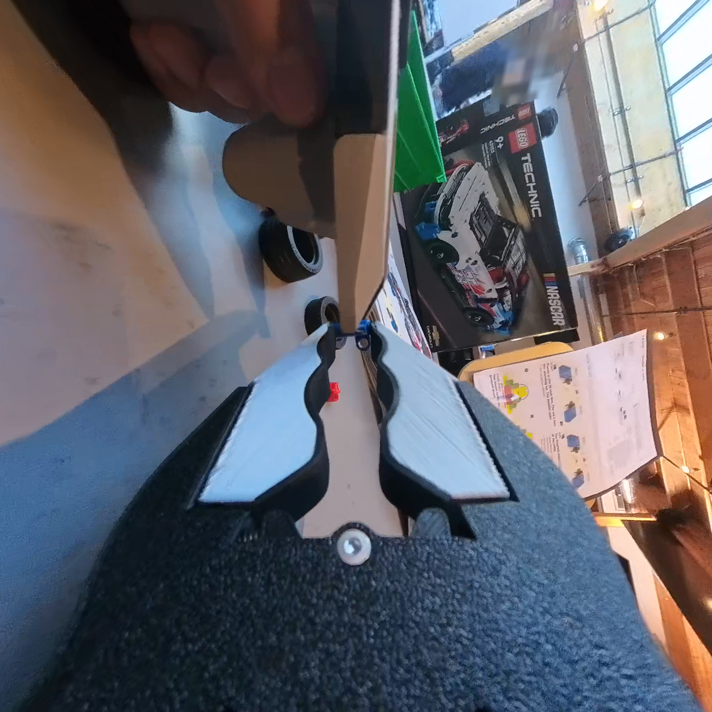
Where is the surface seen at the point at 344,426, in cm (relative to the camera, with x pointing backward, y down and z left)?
(-24.9, 5.9, 1.0)

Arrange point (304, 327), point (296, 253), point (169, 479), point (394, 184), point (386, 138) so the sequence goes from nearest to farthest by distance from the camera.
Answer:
point (169, 479), point (386, 138), point (296, 253), point (304, 327), point (394, 184)

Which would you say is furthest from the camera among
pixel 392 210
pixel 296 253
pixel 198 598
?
pixel 392 210

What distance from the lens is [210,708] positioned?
0.119 feet

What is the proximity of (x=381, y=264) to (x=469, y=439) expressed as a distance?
0.220ft

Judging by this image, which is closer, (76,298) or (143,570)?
(143,570)

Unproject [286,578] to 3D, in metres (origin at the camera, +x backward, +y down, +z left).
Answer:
(-0.048, 0.035, 0.011)

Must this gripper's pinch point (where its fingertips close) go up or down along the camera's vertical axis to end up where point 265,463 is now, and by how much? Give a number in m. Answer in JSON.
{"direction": "down", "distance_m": 0.039}

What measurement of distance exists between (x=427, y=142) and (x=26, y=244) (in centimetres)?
32.5

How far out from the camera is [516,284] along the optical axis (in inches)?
21.78

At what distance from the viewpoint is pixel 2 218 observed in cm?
8.7

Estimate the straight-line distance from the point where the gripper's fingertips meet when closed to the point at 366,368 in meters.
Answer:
0.158

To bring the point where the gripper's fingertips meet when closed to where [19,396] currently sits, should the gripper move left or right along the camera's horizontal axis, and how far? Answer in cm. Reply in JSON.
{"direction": "left", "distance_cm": 9.4}

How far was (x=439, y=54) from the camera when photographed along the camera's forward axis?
2.708 m

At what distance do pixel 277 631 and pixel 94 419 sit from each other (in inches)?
3.74

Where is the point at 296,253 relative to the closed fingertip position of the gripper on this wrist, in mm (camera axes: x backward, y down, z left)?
(-32, -49, 36)

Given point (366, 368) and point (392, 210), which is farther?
point (392, 210)

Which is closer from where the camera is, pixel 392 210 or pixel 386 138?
pixel 386 138

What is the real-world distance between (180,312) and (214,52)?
9.8cm

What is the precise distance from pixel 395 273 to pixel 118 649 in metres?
0.417

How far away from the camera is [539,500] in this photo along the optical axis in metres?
0.063

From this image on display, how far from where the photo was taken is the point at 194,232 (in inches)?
5.78

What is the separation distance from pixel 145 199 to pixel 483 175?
2.033 feet

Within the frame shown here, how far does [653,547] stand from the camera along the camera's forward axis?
488.9 cm

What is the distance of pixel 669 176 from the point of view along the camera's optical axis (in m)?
4.904

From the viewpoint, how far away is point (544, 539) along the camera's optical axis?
5.7 centimetres

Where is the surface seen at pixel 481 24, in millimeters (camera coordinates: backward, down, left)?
(-2570, -2854, -1077)
